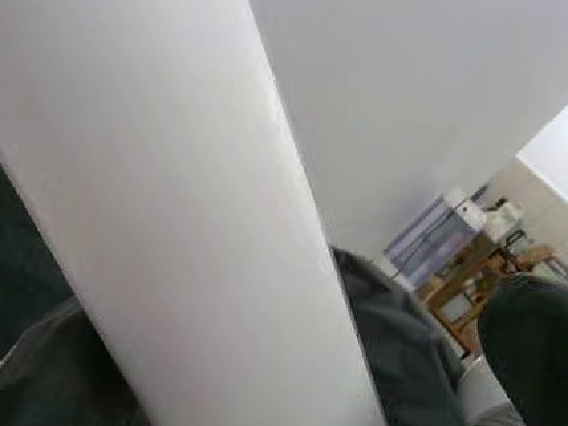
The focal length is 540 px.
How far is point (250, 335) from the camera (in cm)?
6.7
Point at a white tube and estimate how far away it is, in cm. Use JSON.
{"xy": [112, 71], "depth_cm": 5.6}
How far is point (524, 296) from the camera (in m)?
0.085
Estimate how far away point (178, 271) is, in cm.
6.3
